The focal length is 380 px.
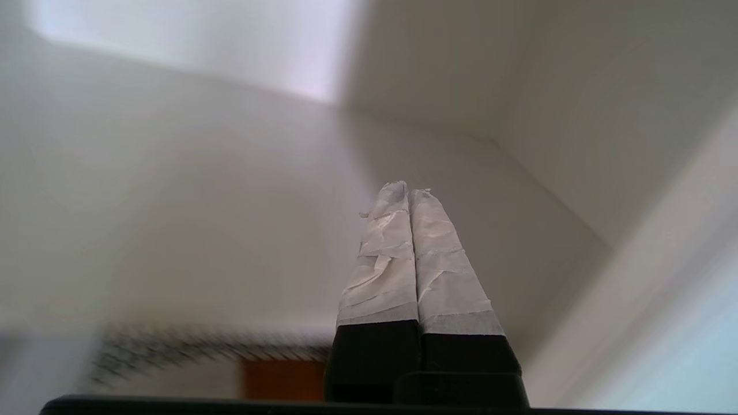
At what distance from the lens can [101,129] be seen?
0.38 meters

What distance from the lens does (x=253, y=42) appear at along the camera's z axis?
40.5 cm

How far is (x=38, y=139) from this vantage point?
345mm

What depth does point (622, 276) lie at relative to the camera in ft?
1.48

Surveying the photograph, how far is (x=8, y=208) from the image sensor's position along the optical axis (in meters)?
0.28

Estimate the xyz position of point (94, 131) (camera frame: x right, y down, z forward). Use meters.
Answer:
(-0.278, -0.081, 0.375)

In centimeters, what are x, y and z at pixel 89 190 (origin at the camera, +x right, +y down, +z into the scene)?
(-23.8, -1.8, 31.4)

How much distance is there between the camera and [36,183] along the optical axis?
0.30m

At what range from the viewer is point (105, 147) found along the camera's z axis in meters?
0.36

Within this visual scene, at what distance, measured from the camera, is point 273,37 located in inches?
15.96

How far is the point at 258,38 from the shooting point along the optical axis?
15.93 inches
